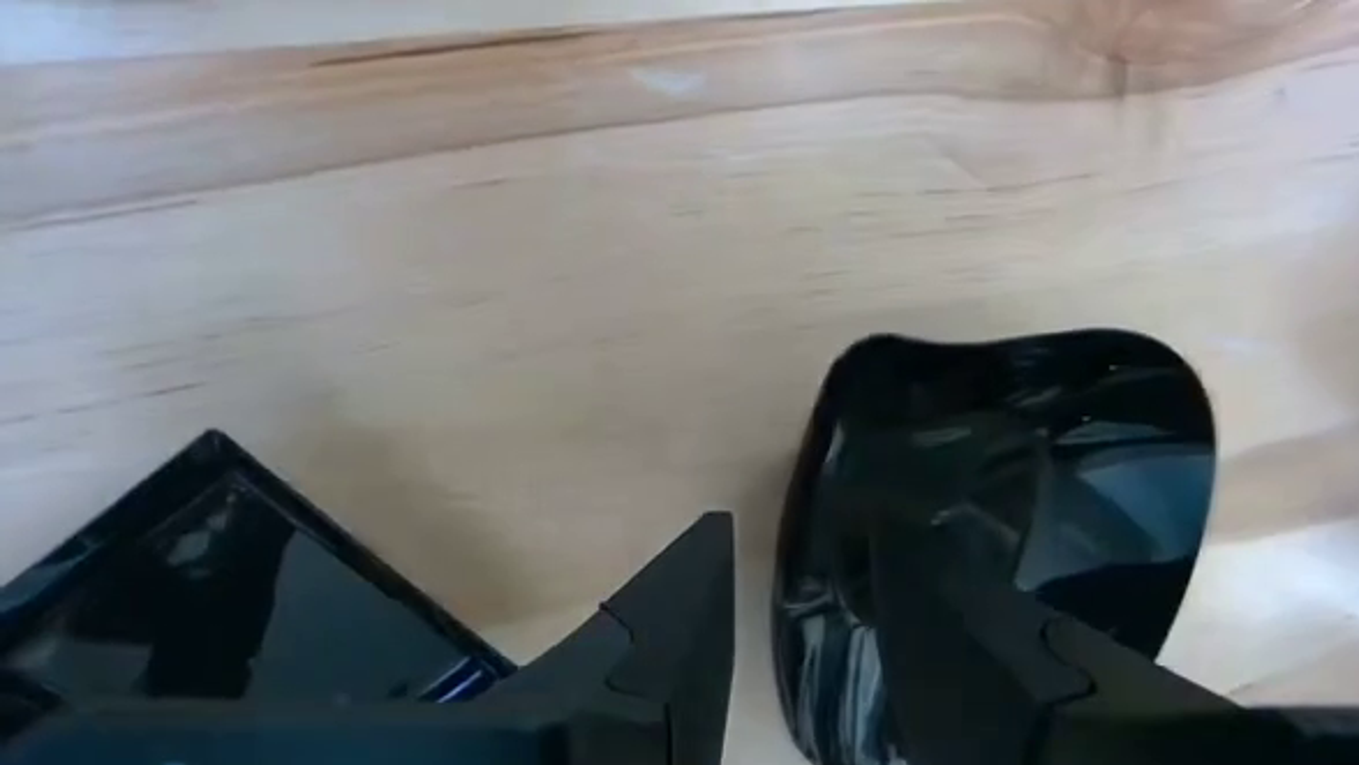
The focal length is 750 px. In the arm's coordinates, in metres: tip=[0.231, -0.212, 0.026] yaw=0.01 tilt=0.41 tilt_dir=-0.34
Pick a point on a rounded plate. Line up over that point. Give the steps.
Rounded plate: at (1018, 509)
Spot straight below the gripper: (806, 543)
Error right in the image ~ 0.035 m
Error up in the image ~ 0.000 m
Image right, in the arm's axes = (cos(yaw), sin(yaw)) = (cos(0.01), sin(0.01)) = (1.000, 0.010)
Image up, in the arm's axes = (-sin(yaw), cos(yaw)) = (-0.010, 1.000)
Move = error right * image right + error up * image up = 0.035 * (1.000, 0.010) + 0.000 * (-0.010, 1.000) = (0.035, 0.000) m
Target = tip + move = (0.231, -0.212) + (0.035, 0.000) = (0.266, -0.212) m
Length of the move = sqrt(0.035**2 + 0.000**2) = 0.035 m
Lined up already (within 0.02 m)? 0.035 >= 0.02, so no
